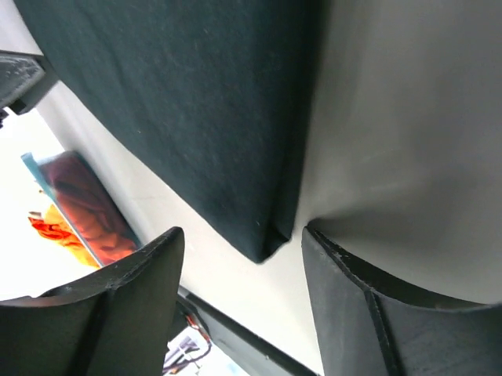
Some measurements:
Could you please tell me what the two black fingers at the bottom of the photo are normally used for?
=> They are used for gripping and holding objects.
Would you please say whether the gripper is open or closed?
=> It is open.
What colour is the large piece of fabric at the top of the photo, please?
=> Black or very dark grey
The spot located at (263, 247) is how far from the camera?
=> 16.2 cm
